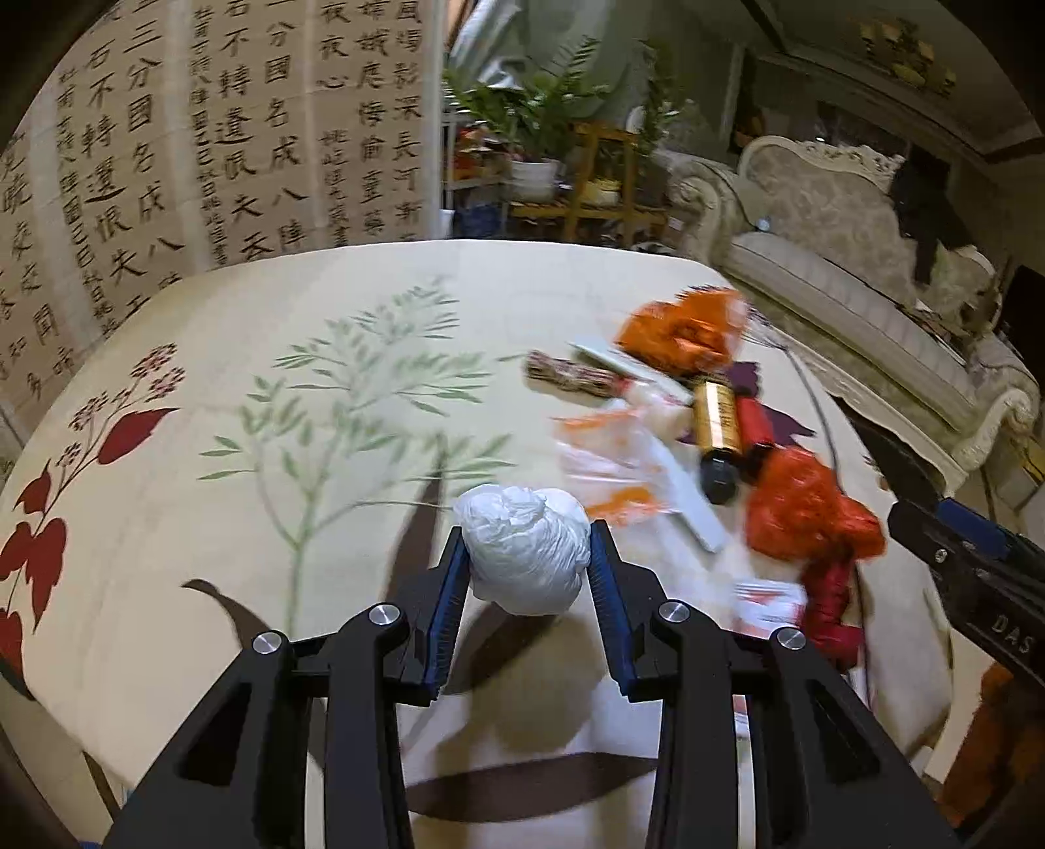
**Give me the width of the crumpled white paper wad, please. Tell me briefly.**
Maybe 3 cm.

**Find the distance between the sachet and the camera. Tell me briefly.**
It's 13 cm away.

**Please tell me whether the orange bag at <680, 330> or the crumpled white paper wad is farther from the camera. Tell me briefly.**
The orange bag sits farther back.

**Check which of the red plastic bag at <807, 516> and the floral tablecloth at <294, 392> is farther from the camera. Tell me briefly.**
Probably the floral tablecloth.

